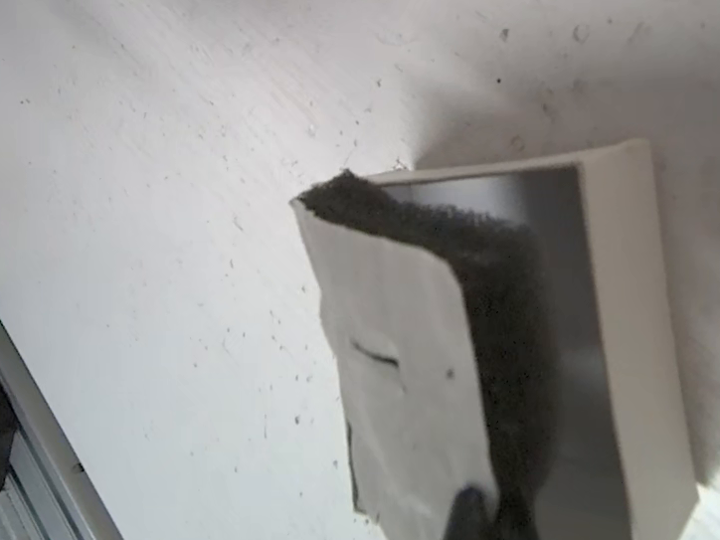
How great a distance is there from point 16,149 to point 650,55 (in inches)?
12.70

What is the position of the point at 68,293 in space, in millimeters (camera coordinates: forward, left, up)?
(342, 127, -6)

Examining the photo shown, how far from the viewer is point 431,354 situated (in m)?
0.10

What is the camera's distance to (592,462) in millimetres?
119

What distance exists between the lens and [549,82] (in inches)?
5.64

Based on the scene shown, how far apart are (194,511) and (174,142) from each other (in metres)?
0.13

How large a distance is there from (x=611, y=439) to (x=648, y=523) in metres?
0.02

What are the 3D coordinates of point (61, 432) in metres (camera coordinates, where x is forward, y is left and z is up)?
(0.387, 0.142, -0.070)

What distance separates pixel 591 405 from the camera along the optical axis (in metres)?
0.12

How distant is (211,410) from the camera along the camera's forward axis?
10.69 inches

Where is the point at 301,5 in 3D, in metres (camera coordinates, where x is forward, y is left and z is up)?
(0.197, 0.017, 0.074)

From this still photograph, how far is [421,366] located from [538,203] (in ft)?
0.10

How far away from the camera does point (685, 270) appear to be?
0.429 feet

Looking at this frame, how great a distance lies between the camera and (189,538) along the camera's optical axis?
0.981 feet

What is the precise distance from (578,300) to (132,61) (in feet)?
0.71

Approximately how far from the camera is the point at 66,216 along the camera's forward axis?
33.2 cm

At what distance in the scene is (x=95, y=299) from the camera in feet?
1.06
